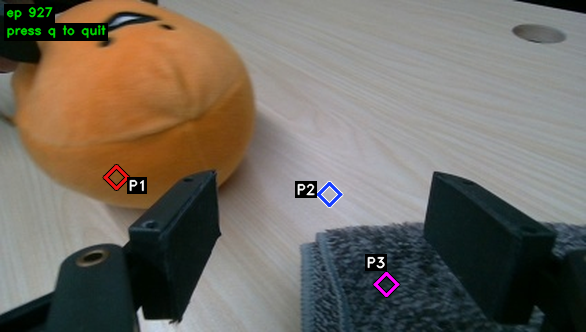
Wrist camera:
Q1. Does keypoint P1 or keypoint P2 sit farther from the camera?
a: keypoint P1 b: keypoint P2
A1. b

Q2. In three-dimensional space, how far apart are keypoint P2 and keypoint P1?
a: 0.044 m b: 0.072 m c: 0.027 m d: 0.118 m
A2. d

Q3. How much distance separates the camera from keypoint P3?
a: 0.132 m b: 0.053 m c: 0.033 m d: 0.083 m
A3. a

